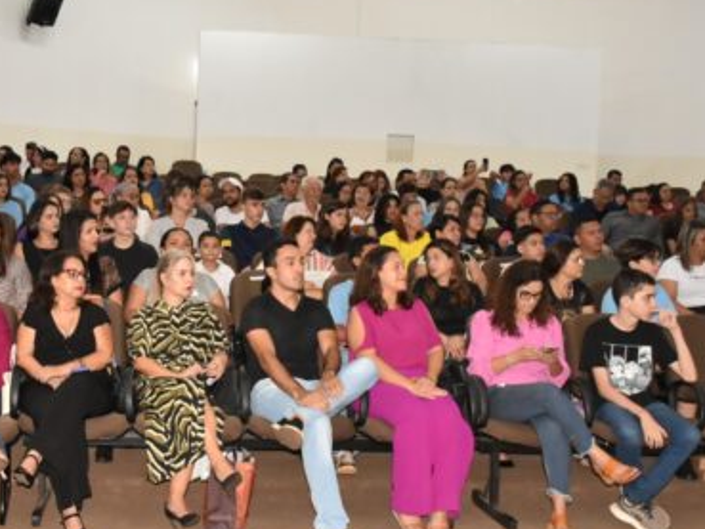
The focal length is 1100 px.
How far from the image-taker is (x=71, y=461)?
401 centimetres

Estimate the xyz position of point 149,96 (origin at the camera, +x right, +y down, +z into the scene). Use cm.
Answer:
(-239, -198, 1290)

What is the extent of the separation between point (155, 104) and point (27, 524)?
934cm

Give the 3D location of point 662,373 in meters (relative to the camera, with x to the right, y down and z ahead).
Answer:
(1.29, 0.46, 4.79)

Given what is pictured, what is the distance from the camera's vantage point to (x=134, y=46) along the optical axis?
41.8 ft

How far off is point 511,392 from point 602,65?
34.0 ft

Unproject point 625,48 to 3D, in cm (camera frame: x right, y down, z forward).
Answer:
(331, -263, 1404)

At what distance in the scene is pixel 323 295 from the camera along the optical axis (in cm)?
564

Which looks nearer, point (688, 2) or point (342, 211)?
point (342, 211)

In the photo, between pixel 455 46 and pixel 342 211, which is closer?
pixel 342 211

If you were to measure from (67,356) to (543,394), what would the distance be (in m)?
1.91

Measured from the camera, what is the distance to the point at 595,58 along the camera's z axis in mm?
13713

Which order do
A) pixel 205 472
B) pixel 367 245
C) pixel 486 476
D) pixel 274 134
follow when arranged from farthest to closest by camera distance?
1. pixel 274 134
2. pixel 367 245
3. pixel 486 476
4. pixel 205 472

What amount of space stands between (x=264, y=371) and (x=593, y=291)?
2.54 meters

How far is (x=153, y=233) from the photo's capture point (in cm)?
681

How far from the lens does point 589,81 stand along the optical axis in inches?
540

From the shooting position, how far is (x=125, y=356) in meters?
4.66

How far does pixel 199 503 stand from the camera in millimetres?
4559

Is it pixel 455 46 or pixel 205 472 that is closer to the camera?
pixel 205 472

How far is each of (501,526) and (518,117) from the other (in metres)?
9.72

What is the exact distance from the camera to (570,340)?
4.91m

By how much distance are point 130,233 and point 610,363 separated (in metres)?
2.64

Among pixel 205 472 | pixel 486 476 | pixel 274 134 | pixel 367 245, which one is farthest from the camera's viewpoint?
pixel 274 134
